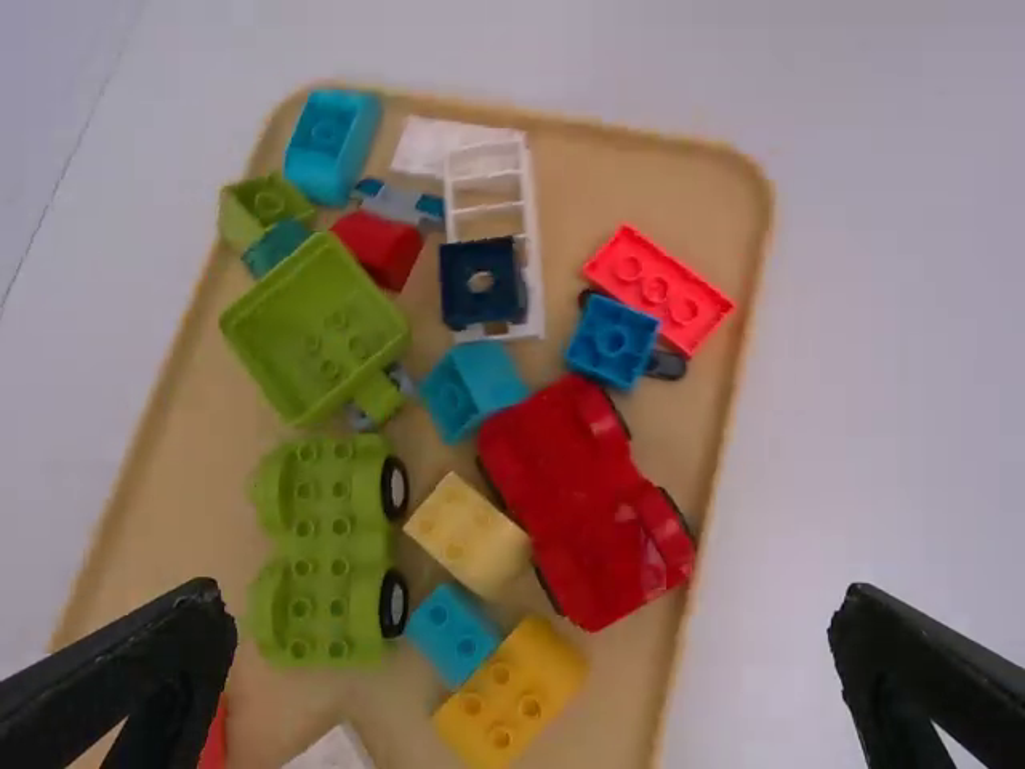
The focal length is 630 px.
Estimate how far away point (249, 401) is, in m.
0.301
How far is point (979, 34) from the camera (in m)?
0.304
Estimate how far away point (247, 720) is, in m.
0.267
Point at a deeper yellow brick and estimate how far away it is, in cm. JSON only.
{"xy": [511, 697], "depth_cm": 24.1}
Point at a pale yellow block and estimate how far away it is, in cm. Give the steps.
Pixel: (468, 535)
Edge pixels: (425, 498), (516, 579)
Size in the image = sqrt((516 - 425)^2 + (579 - 498)^2) = 122 px
True size: about 5.2 cm
Distance from the camera = focal length * true size / size in the image = 630 * 5.2 / 122 = 26.9 cm
